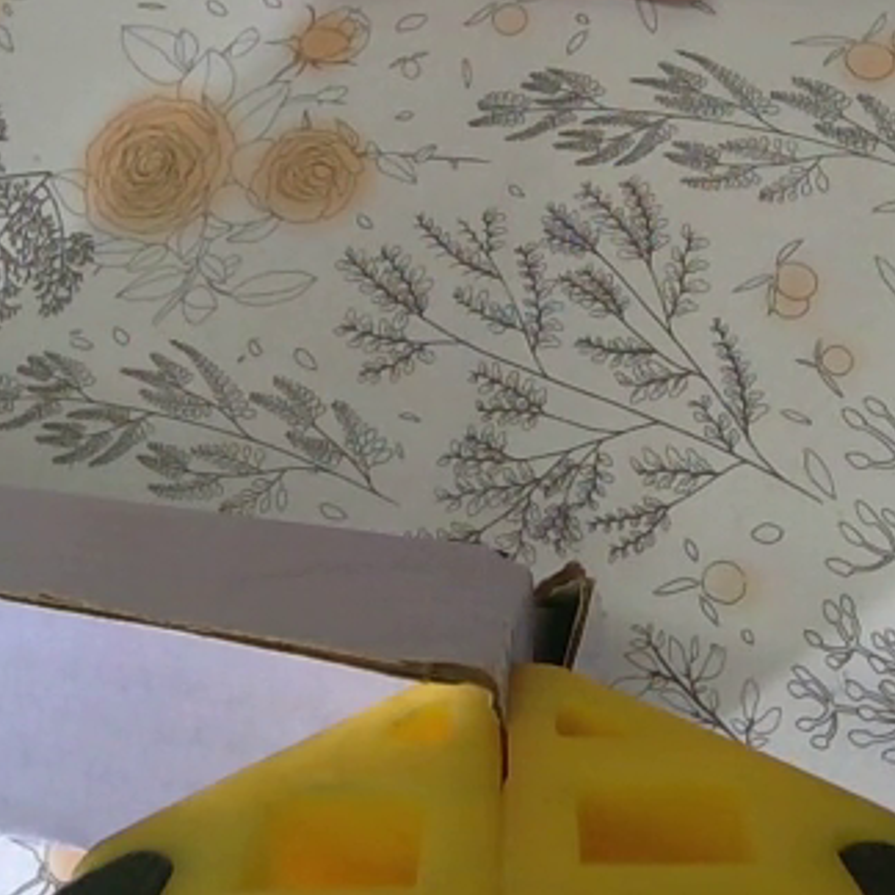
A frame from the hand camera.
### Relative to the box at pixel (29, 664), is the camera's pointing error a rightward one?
Yes

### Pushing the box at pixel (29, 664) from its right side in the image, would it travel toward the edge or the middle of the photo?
The edge

